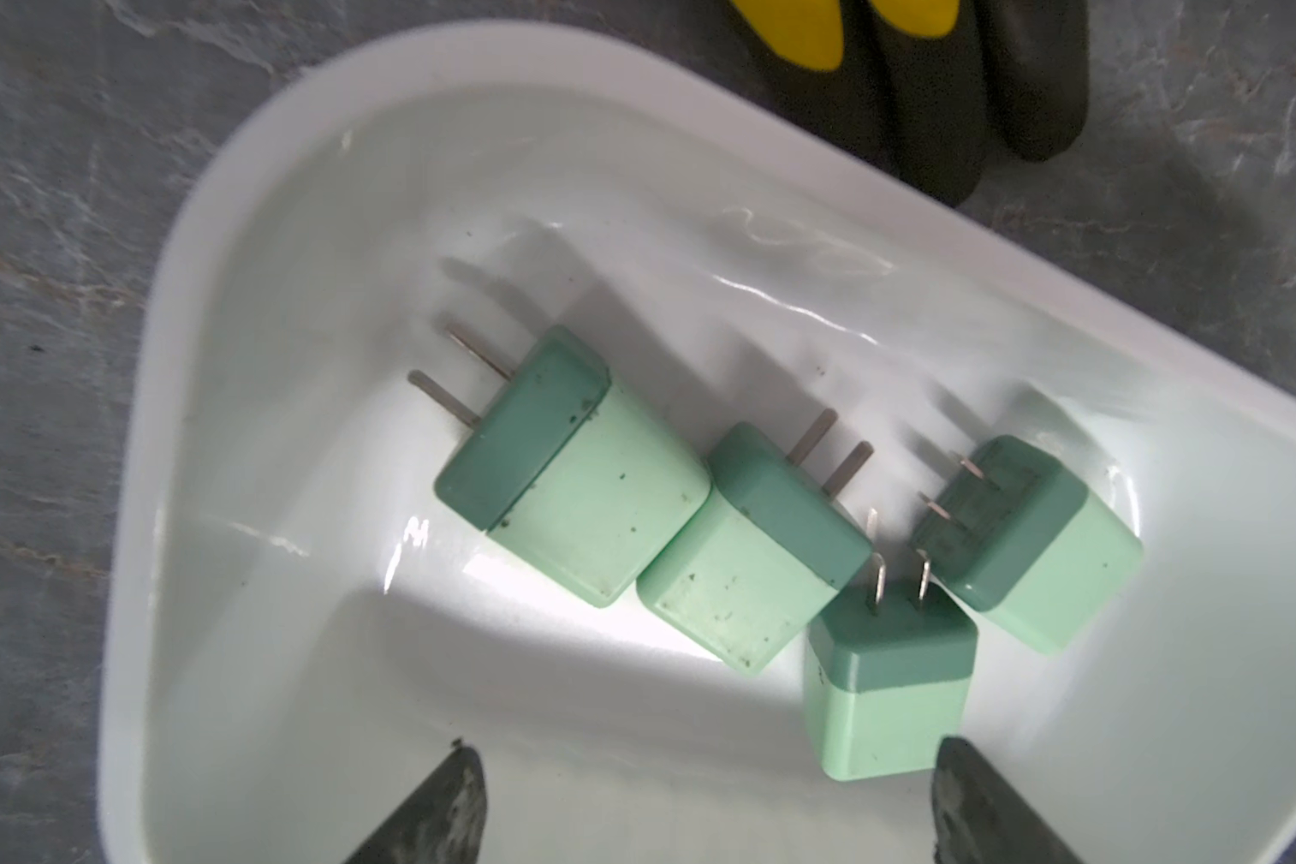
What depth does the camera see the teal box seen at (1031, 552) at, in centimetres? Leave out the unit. 14.5
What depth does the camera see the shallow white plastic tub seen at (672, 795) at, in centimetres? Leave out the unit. 17.5
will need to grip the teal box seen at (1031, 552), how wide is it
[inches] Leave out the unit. 2.0
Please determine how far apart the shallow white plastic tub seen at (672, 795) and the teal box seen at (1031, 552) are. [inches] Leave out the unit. 4.8
